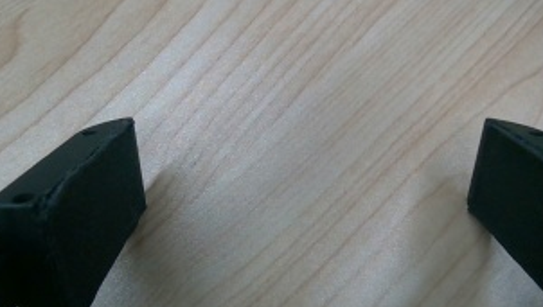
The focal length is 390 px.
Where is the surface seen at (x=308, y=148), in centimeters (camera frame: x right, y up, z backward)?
(1.0, 0.1, -10.5)

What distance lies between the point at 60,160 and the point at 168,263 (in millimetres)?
38

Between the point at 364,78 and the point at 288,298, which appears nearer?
the point at 288,298

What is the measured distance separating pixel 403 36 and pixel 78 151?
0.318 feet

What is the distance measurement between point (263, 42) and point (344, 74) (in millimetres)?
26

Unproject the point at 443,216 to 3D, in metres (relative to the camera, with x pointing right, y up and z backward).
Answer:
(0.044, -0.016, -0.098)

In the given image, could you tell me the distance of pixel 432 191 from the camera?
10.1 centimetres

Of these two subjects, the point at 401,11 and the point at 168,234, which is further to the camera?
the point at 401,11

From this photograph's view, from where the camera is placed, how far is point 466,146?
0.346ft

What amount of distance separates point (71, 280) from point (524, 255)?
78mm

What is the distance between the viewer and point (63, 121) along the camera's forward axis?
10.9 cm

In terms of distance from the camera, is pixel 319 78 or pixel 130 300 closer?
pixel 130 300

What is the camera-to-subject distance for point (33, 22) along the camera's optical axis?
0.400ft

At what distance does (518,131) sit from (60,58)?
0.12m

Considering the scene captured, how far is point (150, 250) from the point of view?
0.312 feet

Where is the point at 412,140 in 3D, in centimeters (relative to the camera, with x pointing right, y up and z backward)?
(3.9, 0.3, -10.6)

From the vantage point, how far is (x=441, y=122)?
0.355 ft

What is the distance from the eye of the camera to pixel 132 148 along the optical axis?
0.08m

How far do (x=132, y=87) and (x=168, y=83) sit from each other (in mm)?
10

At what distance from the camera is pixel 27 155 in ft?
0.34

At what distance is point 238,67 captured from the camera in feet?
0.38
